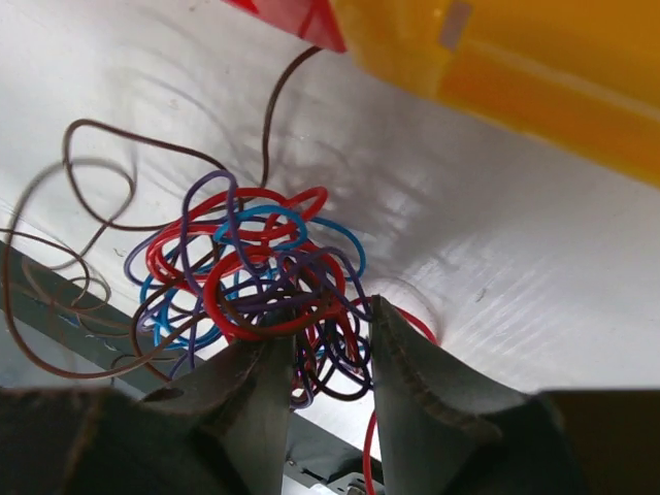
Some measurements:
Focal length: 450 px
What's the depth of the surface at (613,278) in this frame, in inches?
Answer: Depth: 4.8 inches.
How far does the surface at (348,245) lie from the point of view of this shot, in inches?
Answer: 6.1 inches, roughly.
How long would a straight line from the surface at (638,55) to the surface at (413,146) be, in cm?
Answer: About 5.2 centimeters, straight-line.
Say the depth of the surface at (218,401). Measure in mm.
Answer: Around 66 millimeters.
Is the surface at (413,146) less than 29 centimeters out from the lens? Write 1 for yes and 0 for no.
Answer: 1
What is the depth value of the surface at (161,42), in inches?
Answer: Its depth is about 5.0 inches.
